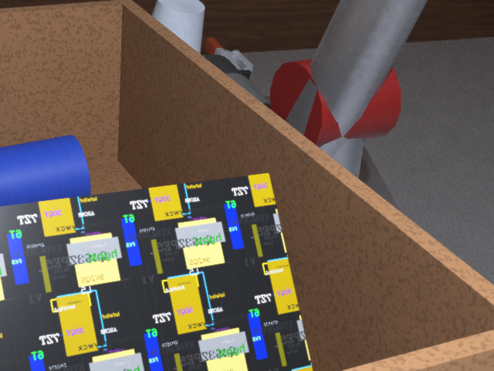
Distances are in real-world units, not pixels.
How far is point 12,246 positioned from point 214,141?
1.110ft

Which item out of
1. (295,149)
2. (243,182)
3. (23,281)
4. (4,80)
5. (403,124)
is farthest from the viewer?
(403,124)

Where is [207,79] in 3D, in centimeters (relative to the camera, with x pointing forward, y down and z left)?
(87.6, -8.8, 3.3)

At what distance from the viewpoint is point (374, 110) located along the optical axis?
91.6cm

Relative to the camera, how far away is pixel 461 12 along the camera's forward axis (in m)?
4.310

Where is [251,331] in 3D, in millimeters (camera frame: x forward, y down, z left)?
(614, 85, -2)

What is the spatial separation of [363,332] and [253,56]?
331.5 cm

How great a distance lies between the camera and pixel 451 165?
326.1 cm

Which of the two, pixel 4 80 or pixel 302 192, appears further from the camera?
pixel 4 80

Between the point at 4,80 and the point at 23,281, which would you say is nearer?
the point at 23,281

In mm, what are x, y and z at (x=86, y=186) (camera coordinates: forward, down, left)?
(941, 1, 143)

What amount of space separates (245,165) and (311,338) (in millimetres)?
148

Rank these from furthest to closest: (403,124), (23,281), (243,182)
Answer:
1. (403,124)
2. (243,182)
3. (23,281)

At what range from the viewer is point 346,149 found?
0.932m

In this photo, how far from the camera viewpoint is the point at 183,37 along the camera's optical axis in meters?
1.147

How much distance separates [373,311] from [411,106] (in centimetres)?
302.2

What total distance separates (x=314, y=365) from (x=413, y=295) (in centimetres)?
15.1

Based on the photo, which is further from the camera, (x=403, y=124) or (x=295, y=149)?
(x=403, y=124)

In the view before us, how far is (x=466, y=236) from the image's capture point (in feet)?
9.391

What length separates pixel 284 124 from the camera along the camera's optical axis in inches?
31.20

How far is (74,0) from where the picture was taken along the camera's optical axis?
3652 millimetres

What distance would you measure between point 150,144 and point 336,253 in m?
0.324

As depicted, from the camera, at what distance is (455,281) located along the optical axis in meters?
0.620
